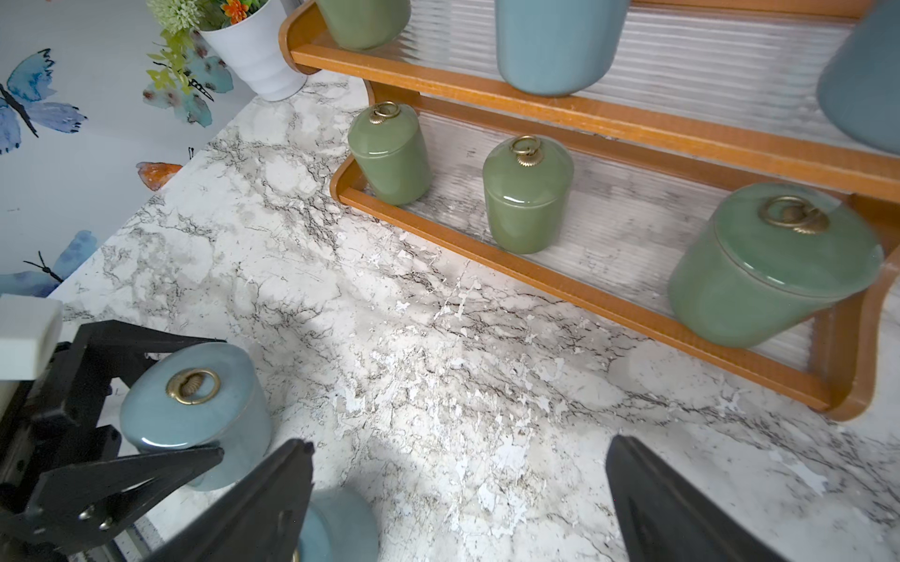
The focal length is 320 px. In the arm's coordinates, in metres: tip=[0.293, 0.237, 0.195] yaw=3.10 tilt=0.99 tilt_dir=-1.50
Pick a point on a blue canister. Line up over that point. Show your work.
Blue canister: at (195, 403)
Going straight down, the gripper lands at: (496, 467)
Gap right in the image ≈ -0.204 m
Gap up in the image ≈ 0.034 m
Image right, in the arm's axes = (cos(yaw), sin(yaw)) = (cos(3.10), sin(3.10)) = (-0.999, 0.042)
Image up, in the arm's axes = (-sin(yaw), cos(yaw)) = (-0.042, -0.999)
Move = gap right * image right + gap up * image up = -0.204 * (-0.999, 0.042) + 0.034 * (-0.042, -0.999) = (0.202, -0.043) m
New position = tip + move = (0.293, 0.237) + (0.202, -0.043) = (0.495, 0.194) m
Length of the move = sqrt(0.202^2 + (-0.043)^2) = 0.207 m
Lined up already (within 0.02 m)? 0.207 >= 0.02, so no
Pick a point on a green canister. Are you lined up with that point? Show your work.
Green canister: at (785, 252)
Going straight down, the gripper lands at: (496, 467)
Gap right in the image ≈ 0.173 m
Gap up in the image ≈ 0.099 m
Image right, in the arm's axes = (cos(yaw), sin(yaw)) = (cos(3.10), sin(3.10)) = (-0.999, 0.042)
Image up, in the arm's axes = (-sin(yaw), cos(yaw)) = (-0.042, -0.999)
Move = gap right * image right + gap up * image up = 0.173 * (-0.999, 0.042) + 0.099 * (-0.042, -0.999) = (-0.177, -0.092) m
New position = tip + move = (0.293, 0.237) + (-0.177, -0.092) = (0.116, 0.145) m
Length of the move = sqrt((-0.177)^2 + (-0.092)^2) = 0.199 m
Lined up (within 0.02 m)? 0.199 >= 0.02, so no
